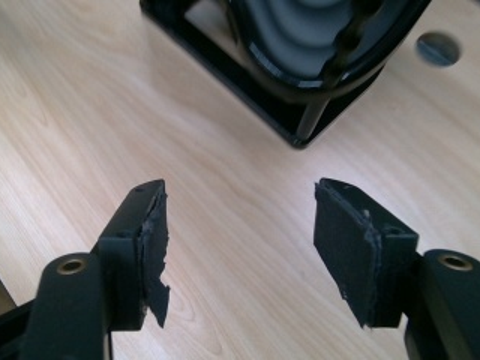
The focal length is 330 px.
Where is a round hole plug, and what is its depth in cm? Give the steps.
Position in the image: (438, 48)
Edge pixels: (417, 41), (459, 56)
Span in the image = sqrt((459 - 417)^2 + (56 - 41)^2) = 45 px
Real span ≈ 4.9 cm
Depth = focal length * real span / span in the image = 330 * 4.9 / 45 = 35.9 cm
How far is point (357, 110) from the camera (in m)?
0.350
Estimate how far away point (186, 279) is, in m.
0.302
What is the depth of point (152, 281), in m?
0.079
